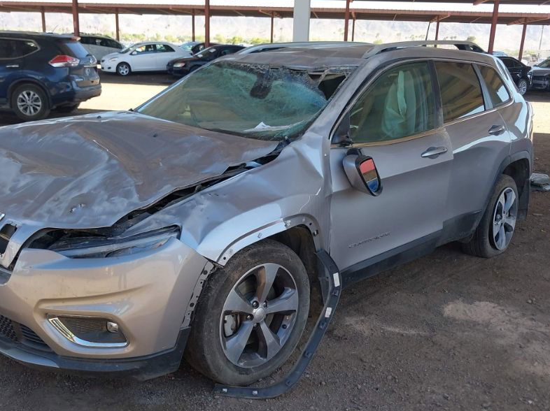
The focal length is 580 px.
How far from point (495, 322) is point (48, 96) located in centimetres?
982

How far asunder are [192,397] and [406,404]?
42.8 inches

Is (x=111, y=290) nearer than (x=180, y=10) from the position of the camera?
Yes

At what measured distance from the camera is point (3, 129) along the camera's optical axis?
12.4ft

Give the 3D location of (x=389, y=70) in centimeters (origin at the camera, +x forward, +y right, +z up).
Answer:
(372, 73, 87)

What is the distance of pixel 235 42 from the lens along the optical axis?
66.5 m

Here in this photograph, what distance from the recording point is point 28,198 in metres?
2.71

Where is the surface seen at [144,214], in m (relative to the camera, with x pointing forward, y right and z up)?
(2.66, -0.60, -0.04)

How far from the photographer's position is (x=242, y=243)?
2.68 metres

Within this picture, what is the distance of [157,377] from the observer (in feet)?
9.14

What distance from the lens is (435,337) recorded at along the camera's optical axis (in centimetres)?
358

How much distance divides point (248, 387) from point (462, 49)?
3189 millimetres

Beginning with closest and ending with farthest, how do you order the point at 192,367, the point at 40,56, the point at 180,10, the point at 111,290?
the point at 111,290 < the point at 192,367 < the point at 40,56 < the point at 180,10

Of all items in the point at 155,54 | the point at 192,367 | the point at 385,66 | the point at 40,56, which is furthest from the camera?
the point at 155,54

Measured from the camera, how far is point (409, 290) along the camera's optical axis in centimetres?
424

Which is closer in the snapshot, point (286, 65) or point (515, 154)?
point (286, 65)

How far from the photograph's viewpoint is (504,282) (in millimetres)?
4475

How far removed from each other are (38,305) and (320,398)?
1.44m

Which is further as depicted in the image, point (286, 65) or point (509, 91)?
point (509, 91)

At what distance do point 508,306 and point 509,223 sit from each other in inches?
45.9

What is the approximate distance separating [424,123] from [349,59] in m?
0.66

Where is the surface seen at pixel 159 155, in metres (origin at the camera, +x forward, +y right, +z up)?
(3.14, -0.63, 0.27)

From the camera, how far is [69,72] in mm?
11294
